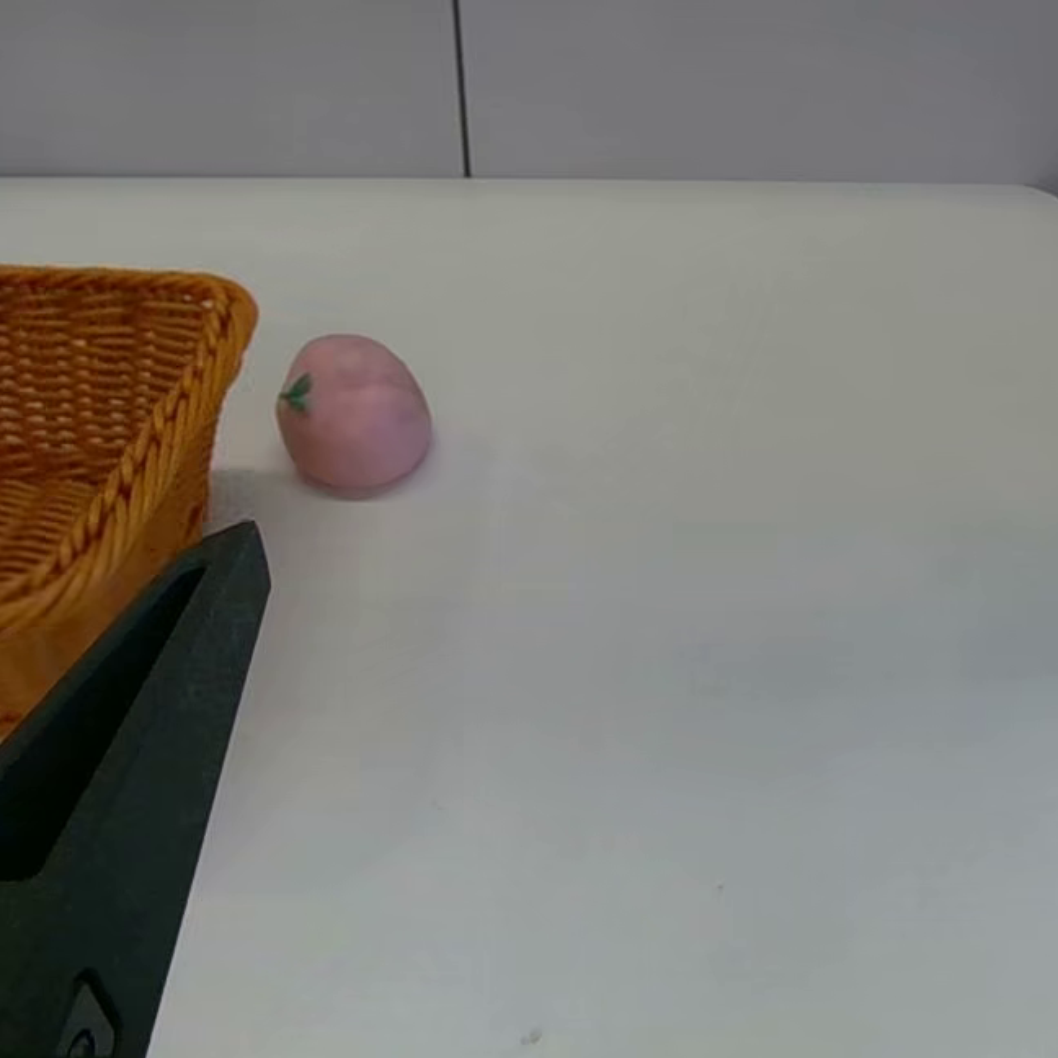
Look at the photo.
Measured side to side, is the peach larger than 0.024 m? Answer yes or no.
yes
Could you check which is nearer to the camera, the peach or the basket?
the basket
